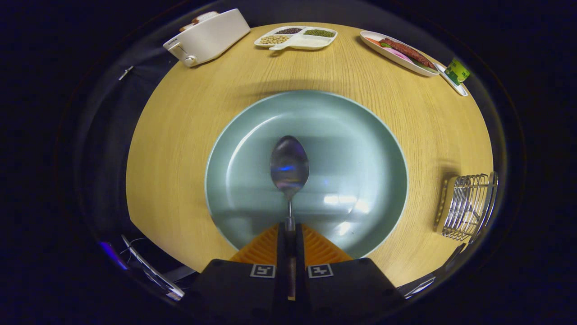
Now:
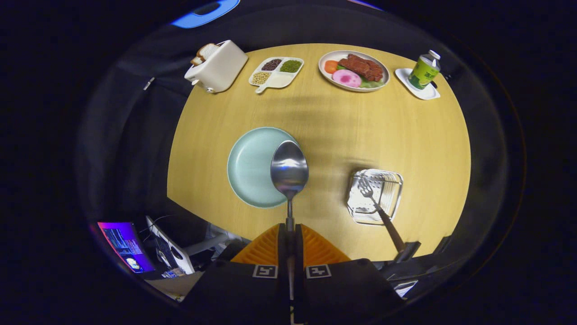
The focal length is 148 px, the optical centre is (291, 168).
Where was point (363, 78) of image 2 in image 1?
[416, 62]
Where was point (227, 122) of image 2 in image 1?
[211, 98]
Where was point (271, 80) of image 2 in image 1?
[293, 41]
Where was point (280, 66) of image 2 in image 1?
[302, 32]
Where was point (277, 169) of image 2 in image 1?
moved
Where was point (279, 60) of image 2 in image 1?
[300, 29]
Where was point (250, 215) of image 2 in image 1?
hidden
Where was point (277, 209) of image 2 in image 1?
hidden
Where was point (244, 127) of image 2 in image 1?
[245, 102]
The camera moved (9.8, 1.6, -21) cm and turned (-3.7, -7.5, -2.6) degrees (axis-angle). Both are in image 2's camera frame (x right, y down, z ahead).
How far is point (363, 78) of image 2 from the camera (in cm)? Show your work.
Same point in image 1: (416, 62)
Lens distortion: too large to triangulate
Depth ~ 28.7 cm
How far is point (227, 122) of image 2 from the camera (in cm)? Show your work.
Same point in image 1: (211, 98)
Lens distortion: too large to triangulate
Depth ~ 40.0 cm
